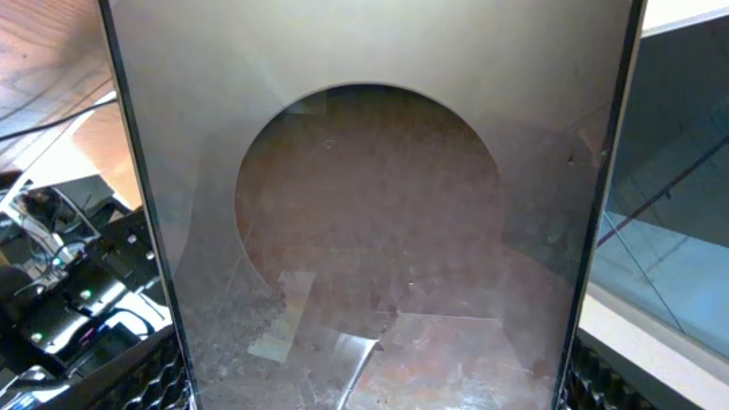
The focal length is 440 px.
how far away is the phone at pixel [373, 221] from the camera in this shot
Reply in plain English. The distance from the camera to the phone at pixel [373, 221] is 7.9 cm.
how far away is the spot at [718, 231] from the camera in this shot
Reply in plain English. The distance from the camera to the spot at [718, 231] is 198.7 cm.
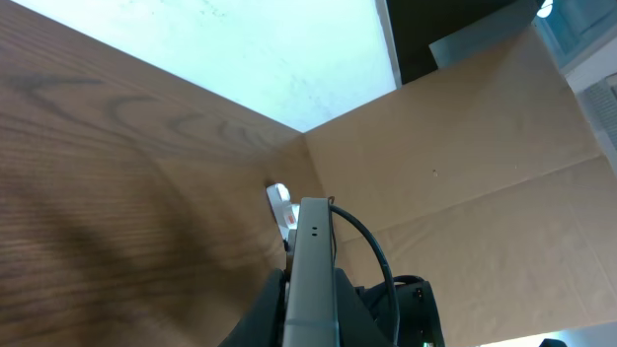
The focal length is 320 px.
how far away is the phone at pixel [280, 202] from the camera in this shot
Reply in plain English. The distance from the camera to the phone at pixel [280, 202] is 70.4 cm.
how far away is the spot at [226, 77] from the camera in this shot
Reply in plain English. The distance from the camera to the spot at [226, 77] is 62.8 cm.
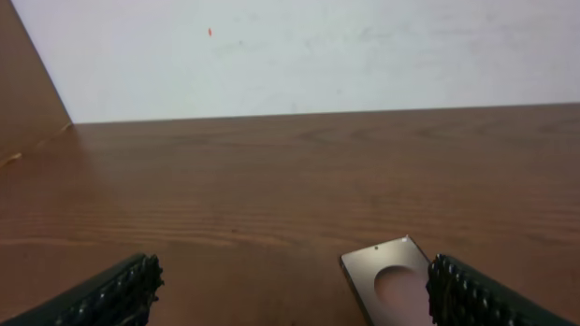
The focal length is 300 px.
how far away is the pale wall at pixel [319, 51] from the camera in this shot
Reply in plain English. The distance from the camera to the pale wall at pixel [319, 51] is 55.6 cm.
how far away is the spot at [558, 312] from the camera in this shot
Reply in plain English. The distance from the camera to the spot at [558, 312] is 23.6 cm.
